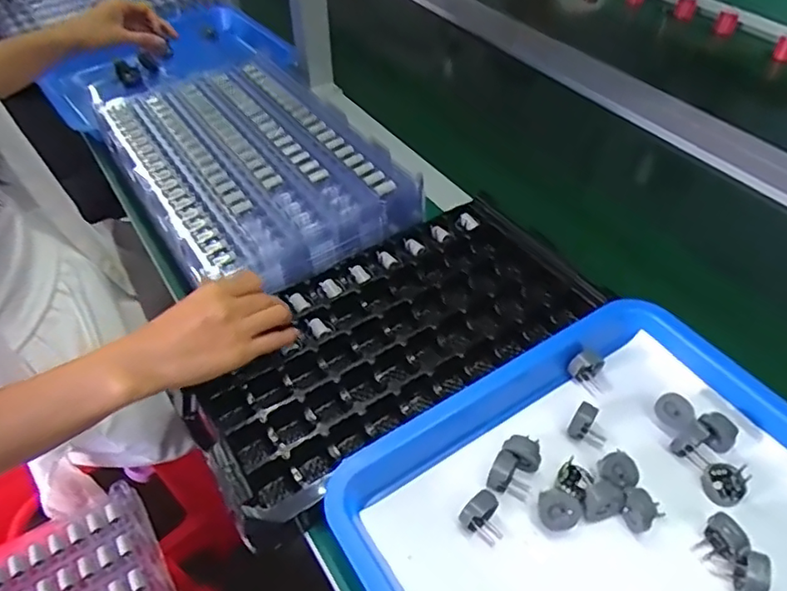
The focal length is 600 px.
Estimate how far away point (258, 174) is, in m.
0.645
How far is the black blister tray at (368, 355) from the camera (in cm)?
52.5
